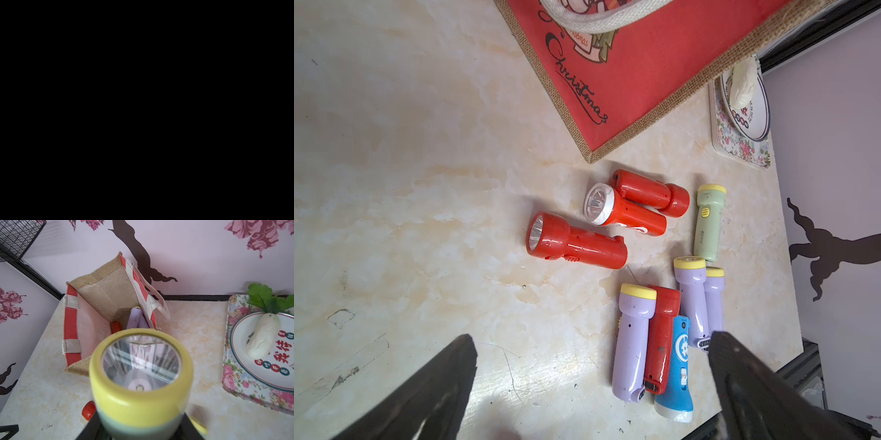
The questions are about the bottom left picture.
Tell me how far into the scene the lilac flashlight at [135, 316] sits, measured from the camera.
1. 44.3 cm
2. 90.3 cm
1
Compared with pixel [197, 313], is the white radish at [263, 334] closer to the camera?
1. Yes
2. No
1
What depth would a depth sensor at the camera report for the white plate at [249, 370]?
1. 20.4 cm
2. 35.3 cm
2
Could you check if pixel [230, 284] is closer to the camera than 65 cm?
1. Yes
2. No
1
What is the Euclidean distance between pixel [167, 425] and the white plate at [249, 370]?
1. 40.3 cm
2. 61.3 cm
1
